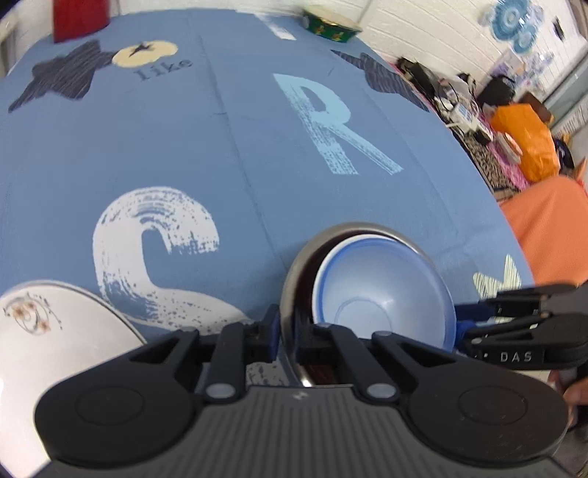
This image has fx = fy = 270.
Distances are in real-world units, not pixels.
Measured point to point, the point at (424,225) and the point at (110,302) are 316 millimeters apart.
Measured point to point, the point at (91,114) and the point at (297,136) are 243 millimeters apart.
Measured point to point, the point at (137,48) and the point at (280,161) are 332 millimeters apart.
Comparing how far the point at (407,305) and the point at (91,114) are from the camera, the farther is the point at (91,114).
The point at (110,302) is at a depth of 152 millimeters.
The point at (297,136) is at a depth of 288 millimeters.
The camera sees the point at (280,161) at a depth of 261 millimeters.
